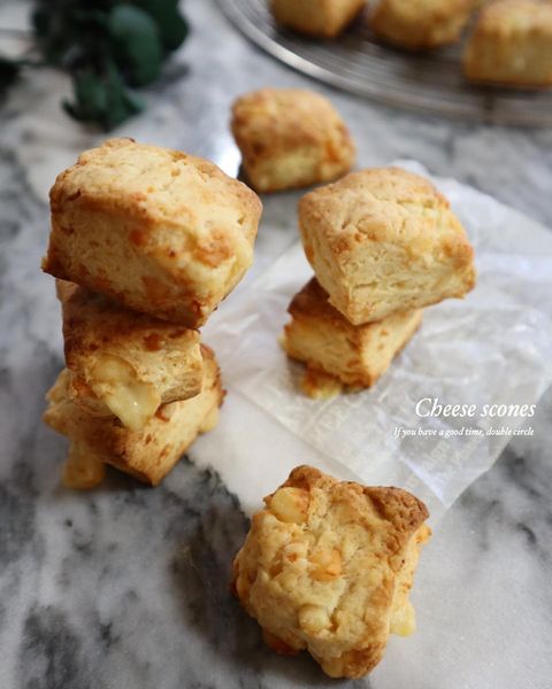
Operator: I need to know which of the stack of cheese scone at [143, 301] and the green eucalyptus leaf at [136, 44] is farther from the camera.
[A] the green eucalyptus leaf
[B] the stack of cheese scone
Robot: [A] the green eucalyptus leaf
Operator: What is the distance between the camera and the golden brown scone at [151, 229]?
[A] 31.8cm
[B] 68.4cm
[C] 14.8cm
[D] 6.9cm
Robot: [A] 31.8cm
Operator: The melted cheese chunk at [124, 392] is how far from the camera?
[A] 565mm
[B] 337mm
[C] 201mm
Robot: [B] 337mm
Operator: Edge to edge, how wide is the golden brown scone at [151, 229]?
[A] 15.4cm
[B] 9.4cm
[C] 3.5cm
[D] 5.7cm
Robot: [D] 5.7cm
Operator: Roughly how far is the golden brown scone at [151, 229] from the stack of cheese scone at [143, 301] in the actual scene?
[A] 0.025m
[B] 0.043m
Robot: [A] 0.025m
